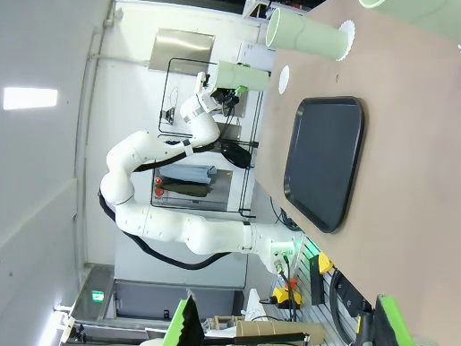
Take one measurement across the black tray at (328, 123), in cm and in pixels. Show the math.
Real size: about 26.3 cm
Edges: (311, 220), (334, 98)
Size in the image = sqrt((334 - 311)^2 + (220 - 98)^2) = 124 px
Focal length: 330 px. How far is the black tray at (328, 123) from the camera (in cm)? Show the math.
Distance from the camera = focal length * real size / size in the image = 330 * 26.3 / 124 = 70.0 cm
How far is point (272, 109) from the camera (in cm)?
111.0
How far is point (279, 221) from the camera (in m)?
1.289
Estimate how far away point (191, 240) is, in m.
1.033
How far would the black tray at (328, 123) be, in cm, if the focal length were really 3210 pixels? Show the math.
Distance from the camera = focal length * real size / size in the image = 3210 * 26.3 / 124 = 680.8 cm
